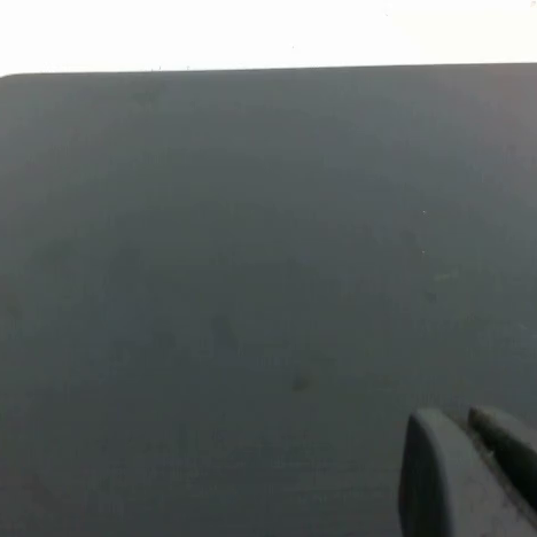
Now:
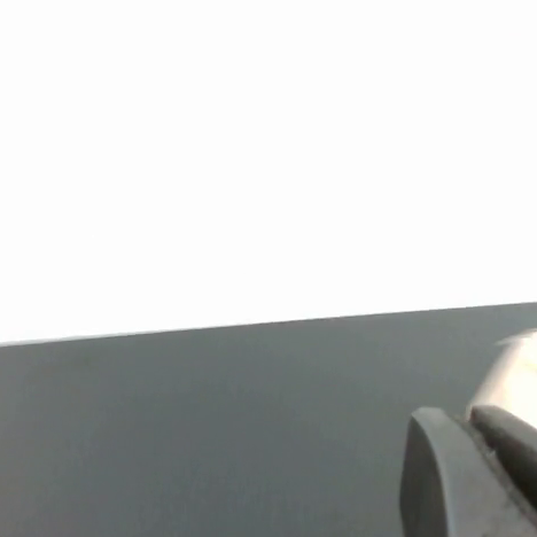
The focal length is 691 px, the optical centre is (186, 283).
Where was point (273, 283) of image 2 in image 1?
[370, 17]
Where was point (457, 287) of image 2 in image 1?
out of view
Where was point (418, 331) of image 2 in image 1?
[532, 76]
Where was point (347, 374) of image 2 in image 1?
[446, 110]
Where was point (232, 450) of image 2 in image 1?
[312, 168]
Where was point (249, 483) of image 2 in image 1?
[329, 196]
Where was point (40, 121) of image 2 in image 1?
out of view
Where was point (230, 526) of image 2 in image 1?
[305, 229]
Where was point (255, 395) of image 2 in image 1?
[340, 123]
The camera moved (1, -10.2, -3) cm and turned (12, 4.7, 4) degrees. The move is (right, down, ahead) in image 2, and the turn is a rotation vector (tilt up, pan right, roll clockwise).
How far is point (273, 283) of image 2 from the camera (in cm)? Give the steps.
In image 1: (370, 17)
Lens distortion: small
Without the rotation = (370, 17) rotated by (-12, -4.7, -4) degrees = (289, 167)
Shift in y = 167 - 283 = -116 px
Pixels from centre = 167 - 283 = -116 px
Depth = (focal length × move down - pixels from centre × move ahead) / shift = (691 × (-10.2) - (-116) × (-3)) / (-116) = (-7048.2 - 348) / (-116) = -7396.2 / (-116) = 63.8 cm
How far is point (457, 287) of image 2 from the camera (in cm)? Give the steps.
In image 1: out of view, so can't triangulate
Depth ≈ 67.2 cm
